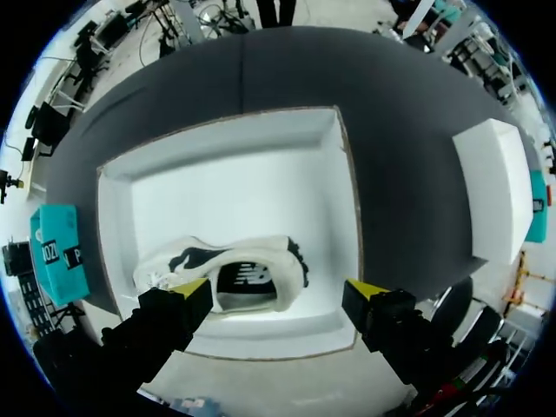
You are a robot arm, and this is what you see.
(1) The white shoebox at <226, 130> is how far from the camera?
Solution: 19.5 centimeters
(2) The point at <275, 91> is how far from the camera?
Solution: 27.8 centimeters
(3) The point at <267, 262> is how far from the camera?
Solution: 18.9 centimeters
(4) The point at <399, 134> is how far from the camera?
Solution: 27.0 centimeters
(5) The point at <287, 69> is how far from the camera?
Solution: 27.8 centimeters
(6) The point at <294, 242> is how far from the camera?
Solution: 27.1 centimeters
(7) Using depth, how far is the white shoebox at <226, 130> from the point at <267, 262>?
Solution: 15.9 centimeters
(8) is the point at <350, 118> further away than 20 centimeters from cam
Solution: yep
